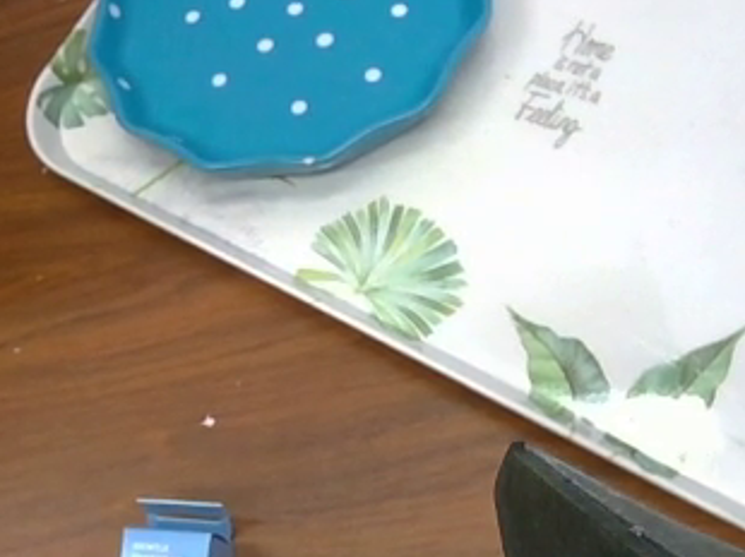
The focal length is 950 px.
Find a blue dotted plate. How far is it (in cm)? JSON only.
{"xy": [294, 3], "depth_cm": 45.8}
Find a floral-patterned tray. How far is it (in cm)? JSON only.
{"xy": [666, 226], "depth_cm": 38.7}
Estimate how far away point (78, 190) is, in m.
0.474
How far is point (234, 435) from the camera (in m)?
0.411
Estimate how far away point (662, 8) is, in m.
0.420
